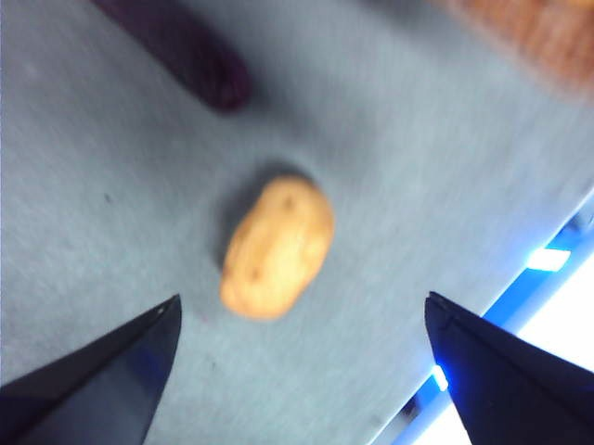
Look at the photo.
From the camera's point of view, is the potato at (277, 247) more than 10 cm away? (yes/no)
Yes
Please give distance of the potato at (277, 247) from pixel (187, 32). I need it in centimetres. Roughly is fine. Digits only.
15
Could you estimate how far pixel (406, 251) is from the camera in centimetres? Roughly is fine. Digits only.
29
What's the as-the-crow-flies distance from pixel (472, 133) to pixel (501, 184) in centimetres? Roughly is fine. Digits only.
4
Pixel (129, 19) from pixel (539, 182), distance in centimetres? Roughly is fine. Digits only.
29
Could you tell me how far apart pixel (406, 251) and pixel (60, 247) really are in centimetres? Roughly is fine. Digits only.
25
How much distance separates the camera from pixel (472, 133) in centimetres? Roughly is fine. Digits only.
29
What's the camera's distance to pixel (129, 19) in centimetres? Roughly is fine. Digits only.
27
